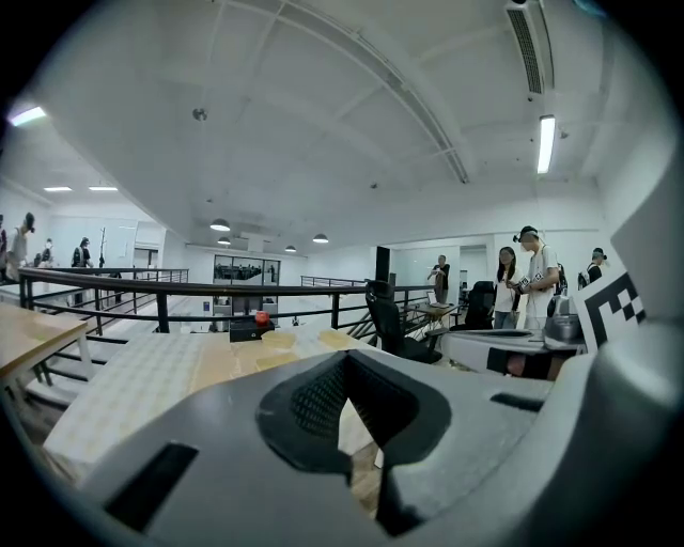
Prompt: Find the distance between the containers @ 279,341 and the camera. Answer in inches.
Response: 30.6 in.

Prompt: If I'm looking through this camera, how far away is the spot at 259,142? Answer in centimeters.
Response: 238.7 cm.

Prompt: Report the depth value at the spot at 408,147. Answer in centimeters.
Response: 262.7 cm.

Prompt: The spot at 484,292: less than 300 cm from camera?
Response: Yes.

